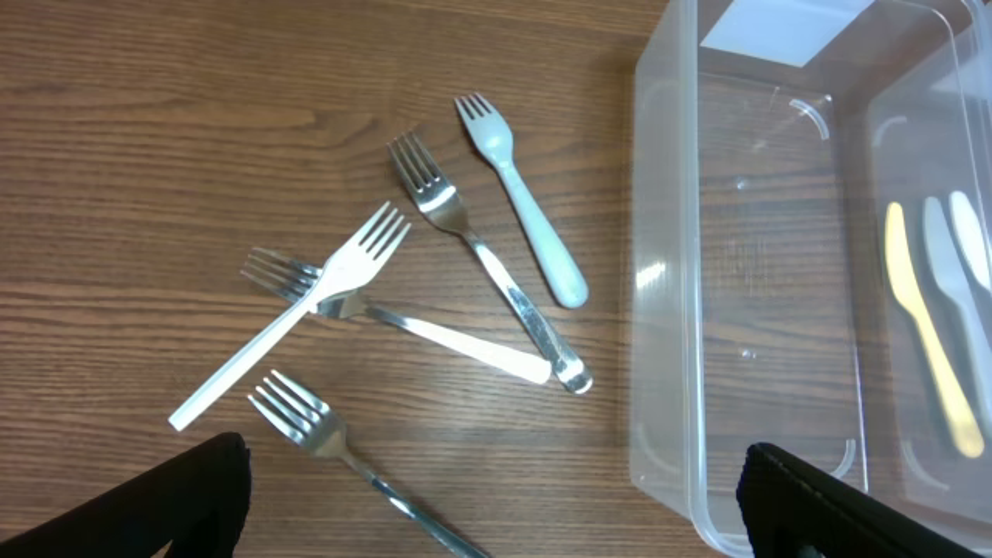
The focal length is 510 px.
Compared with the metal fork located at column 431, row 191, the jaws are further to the right in the image.
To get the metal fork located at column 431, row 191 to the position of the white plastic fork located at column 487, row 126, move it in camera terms 3.5 cm to the right, 4.5 cm up and 1.3 cm forward.
